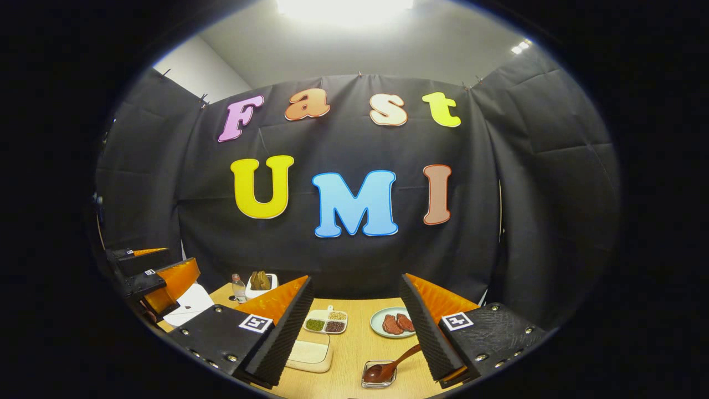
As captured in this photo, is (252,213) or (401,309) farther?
(252,213)

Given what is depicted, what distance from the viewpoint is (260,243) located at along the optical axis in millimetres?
714

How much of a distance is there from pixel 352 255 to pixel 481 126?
1.04m

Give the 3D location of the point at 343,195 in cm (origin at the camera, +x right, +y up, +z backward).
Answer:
(-4.8, 3.3, -73.3)

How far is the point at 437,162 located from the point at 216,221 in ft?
3.67

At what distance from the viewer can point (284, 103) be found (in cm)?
73.3

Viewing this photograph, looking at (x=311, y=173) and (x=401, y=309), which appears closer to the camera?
(x=401, y=309)

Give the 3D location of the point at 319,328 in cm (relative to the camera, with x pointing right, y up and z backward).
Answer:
(-12.9, -51.1, -47.6)

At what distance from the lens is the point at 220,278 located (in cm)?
66.2

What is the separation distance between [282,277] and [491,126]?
1419 mm

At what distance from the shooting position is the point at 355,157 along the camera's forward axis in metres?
0.74

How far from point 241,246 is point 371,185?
69.6 cm

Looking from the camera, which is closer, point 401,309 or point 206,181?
point 401,309

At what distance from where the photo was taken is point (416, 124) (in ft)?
2.46

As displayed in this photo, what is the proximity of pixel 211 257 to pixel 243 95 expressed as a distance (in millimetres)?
1058

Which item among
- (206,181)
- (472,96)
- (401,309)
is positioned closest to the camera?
(401,309)

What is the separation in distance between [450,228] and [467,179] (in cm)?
28.5

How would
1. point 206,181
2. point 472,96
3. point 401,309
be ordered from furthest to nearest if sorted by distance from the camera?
point 472,96 > point 206,181 > point 401,309

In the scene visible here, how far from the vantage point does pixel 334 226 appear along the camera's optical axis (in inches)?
28.72

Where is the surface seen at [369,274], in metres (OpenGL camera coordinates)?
(0.062, -0.362, -0.731)

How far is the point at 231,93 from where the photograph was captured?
0.75 meters

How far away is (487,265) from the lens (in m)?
0.69

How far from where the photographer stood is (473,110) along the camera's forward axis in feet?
2.42
